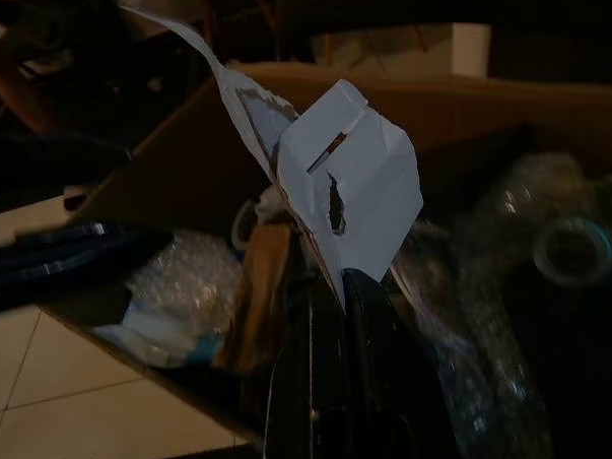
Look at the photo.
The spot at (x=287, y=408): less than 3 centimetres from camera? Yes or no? no
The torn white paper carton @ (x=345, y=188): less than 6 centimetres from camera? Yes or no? no
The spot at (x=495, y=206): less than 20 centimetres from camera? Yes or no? no
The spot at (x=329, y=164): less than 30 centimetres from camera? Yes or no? yes
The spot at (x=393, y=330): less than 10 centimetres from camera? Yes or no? yes
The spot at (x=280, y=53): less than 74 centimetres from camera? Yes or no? yes
